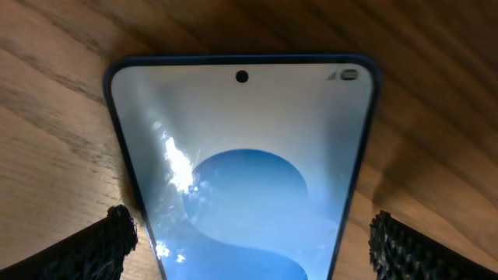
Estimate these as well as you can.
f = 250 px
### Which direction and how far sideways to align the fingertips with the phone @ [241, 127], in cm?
My estimate is 0.2 centimetres left.

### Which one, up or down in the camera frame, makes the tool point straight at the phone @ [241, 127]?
Camera frame says up.

